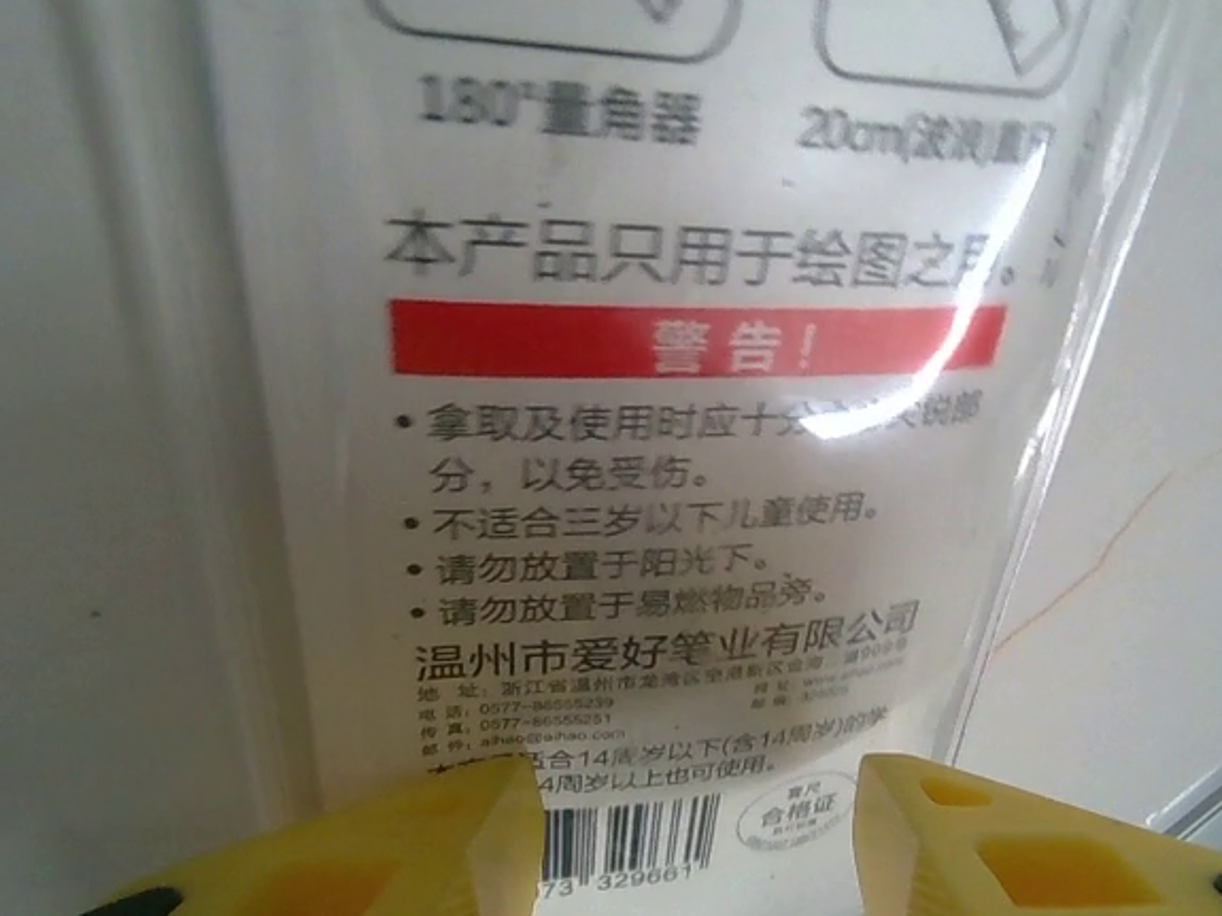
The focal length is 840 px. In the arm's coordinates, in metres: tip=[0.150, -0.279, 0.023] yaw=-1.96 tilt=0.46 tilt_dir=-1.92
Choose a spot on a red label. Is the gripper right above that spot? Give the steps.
Red label: at (440, 338)
Spot straight below the gripper: (683, 778)
Gap right in the picture ≈ -0.020 m
Gap up in the picture ≈ 0.054 m
Picture right, in the arm's axes = (cos(yaw), sin(yaw)) = (cos(-1.96), sin(-1.96)) = (-0.379, -0.925)
Picture up, in the arm's axes = (-sin(yaw), cos(yaw)) = (0.925, -0.379)
Move = gap right · picture right + gap up · picture up = -0.020 · (-0.379, -0.925) + 0.054 · (0.925, -0.379) = (0.058, -0.002) m
New position = tip + move = (0.150, -0.279) + (0.058, -0.002) = (0.208, -0.281) m
Distance to move = √(0.058² + (-0.002)²) = 0.058 m
Lined up (within 0.02 m)? 0.058 ≥ 0.02, so no
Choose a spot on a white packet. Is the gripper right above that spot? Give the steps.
White packet: at (676, 300)
Spot straight below the gripper: (683, 778)
Gap right in the picture ≈ -0.001 m
Gap up in the picture ≈ 0.056 m
Picture right, in the arm's axes = (cos(yaw), sin(yaw)) = (cos(-1.96), sin(-1.96)) = (-0.379, -0.925)
Picture up, in the arm's axes = (-sin(yaw), cos(yaw)) = (0.925, -0.379)
Move = gap right · picture right + gap up · picture up = -0.001 · (-0.379, -0.925) + 0.056 · (0.925, -0.379) = (0.052, -0.020) m
New position = tip + move = (0.150, -0.279) + (0.052, -0.020) = (0.202, -0.299) m
Distance to move = √(0.052² + (-0.020)²) = 0.056 m
Lined up (within 0.02 m)? 0.056 ≥ 0.02, so no
